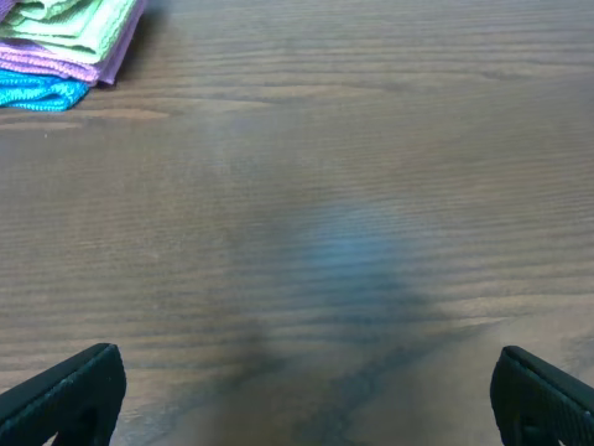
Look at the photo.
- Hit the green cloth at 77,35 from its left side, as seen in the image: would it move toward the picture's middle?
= yes
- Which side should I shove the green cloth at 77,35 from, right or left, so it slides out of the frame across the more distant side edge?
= left
